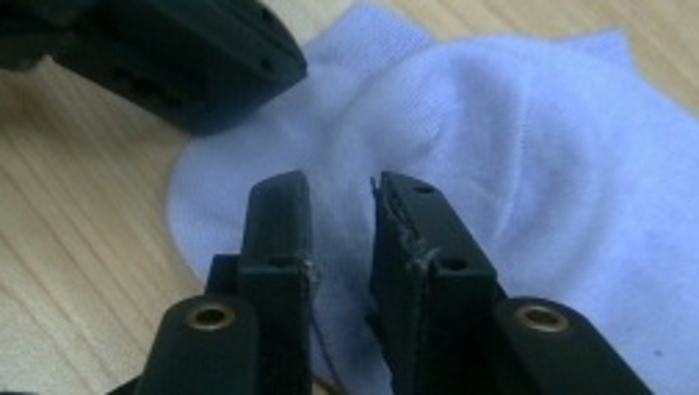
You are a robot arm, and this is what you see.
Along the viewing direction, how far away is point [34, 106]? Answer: Somewhere near 121 millimetres.
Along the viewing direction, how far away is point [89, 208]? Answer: Somewhere near 114 millimetres.
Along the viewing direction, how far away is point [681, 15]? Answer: Somewhere near 157 millimetres.
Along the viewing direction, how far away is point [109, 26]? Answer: Somewhere near 90 millimetres.
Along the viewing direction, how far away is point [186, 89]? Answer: Somewhere near 102 millimetres.
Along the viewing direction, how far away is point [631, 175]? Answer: Somewhere near 118 millimetres.
